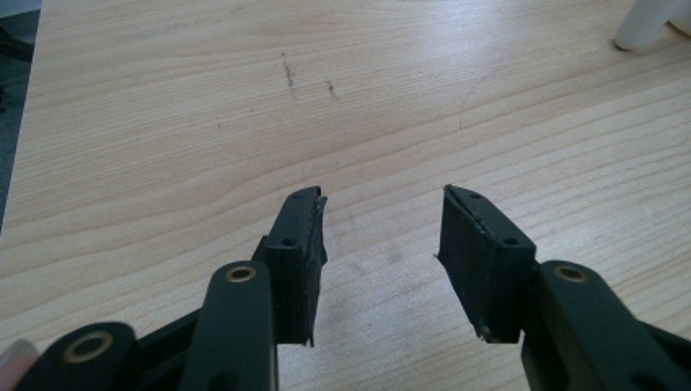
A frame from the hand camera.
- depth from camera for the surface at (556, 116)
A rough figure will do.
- about 18 cm
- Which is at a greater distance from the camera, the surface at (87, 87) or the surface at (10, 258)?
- the surface at (87, 87)
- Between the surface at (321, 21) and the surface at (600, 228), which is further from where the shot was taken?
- the surface at (321, 21)
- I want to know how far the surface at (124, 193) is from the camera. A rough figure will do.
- about 17 cm
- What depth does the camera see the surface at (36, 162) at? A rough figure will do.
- about 18 cm
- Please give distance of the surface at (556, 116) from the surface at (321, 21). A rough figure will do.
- about 15 cm
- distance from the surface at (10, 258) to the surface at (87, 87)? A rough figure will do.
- about 10 cm
